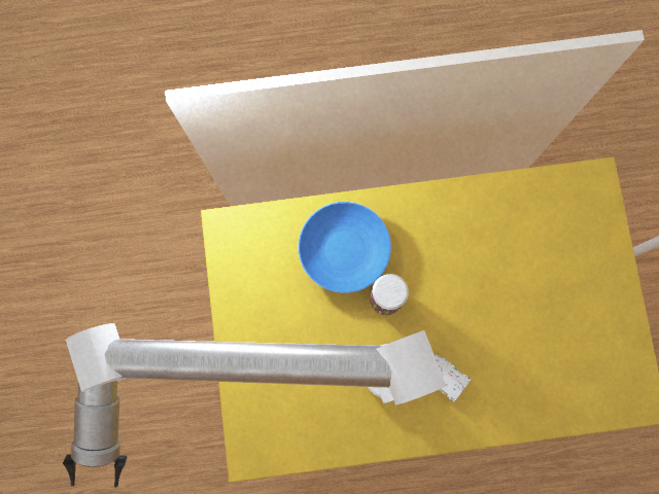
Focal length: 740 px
> Tell me whether the can @ (388, 294) is closer to the camera than the spot at (238, 360). (yes/no)
No.
> quick q: the spot at (3, 199) farther from cam than the bowl @ (344, 247)? (yes/no)
Yes.
> At what distance from the camera does the box @ (451, 379) appear? (Unit: cm)
143
> Which is farther away in this picture, the spot at (649, 257) or the spot at (463, 382)?
spot at (649, 257)
> Quick one: depth of the spot at (349, 206)? (Unit: cm)
148
> Between the spot at (238, 360) and the box @ (451, 379), what's the distance? (Unit: cm)
48
